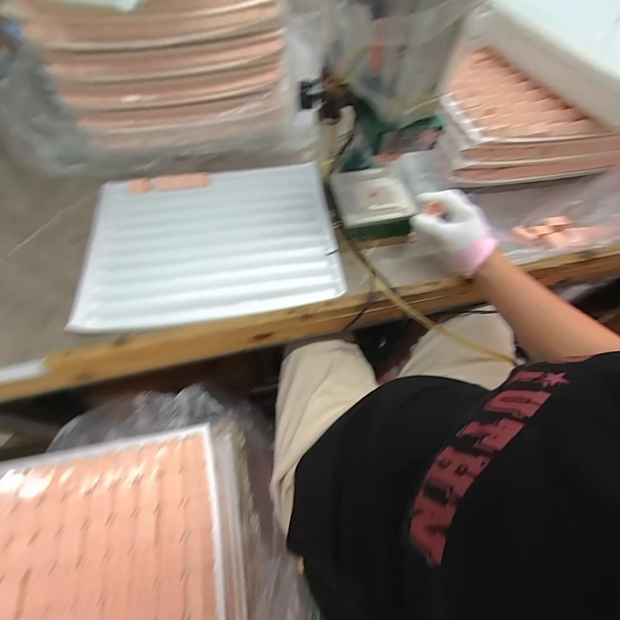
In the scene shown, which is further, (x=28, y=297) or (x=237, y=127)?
(x=237, y=127)

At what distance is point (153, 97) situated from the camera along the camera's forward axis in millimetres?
531

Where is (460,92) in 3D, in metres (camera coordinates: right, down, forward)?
(0.268, -0.389, 0.542)

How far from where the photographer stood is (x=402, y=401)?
1.185 ft

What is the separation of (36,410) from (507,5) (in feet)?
3.902

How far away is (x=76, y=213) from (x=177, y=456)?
451 mm

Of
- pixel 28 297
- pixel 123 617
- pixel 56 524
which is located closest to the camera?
pixel 123 617

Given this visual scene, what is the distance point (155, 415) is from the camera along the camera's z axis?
0.545m

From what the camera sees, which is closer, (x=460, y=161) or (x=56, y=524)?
(x=56, y=524)

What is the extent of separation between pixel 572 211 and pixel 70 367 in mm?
862

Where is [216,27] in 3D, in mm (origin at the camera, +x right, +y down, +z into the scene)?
(-146, -440, 472)

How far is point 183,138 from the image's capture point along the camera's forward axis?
593 mm

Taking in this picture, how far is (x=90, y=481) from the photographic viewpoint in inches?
15.45

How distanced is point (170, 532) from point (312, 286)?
0.371 m

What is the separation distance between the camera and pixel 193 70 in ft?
1.679

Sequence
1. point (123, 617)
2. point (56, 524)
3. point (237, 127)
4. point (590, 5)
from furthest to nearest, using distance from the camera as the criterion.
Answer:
point (590, 5)
point (237, 127)
point (56, 524)
point (123, 617)

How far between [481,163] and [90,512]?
0.787 metres

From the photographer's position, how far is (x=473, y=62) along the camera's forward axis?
57.6 cm

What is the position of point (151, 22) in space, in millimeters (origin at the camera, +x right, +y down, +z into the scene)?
(-239, -434, 458)

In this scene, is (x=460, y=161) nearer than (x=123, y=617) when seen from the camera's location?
No

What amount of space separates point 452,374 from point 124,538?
51.8cm

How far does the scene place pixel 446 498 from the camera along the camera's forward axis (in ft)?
0.606

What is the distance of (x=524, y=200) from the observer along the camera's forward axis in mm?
586
